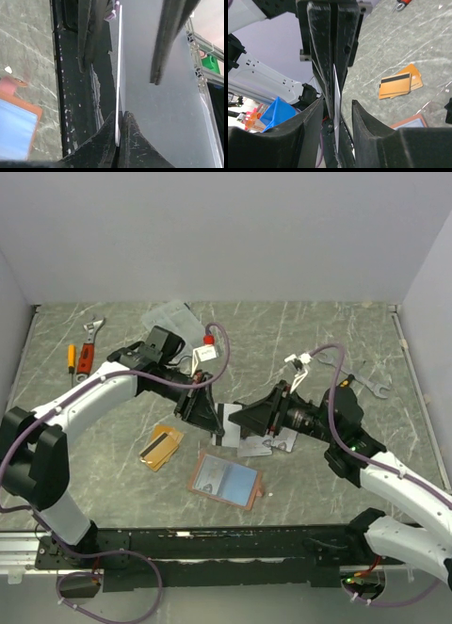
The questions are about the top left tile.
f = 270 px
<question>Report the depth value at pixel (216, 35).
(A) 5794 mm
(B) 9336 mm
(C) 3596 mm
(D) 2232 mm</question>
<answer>(D)</answer>
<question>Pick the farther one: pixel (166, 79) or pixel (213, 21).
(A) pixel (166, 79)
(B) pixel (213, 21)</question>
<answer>(B)</answer>
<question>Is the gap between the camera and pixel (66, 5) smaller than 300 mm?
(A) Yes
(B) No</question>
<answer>(B)</answer>
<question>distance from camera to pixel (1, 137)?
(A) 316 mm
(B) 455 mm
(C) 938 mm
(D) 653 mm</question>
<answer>(A)</answer>
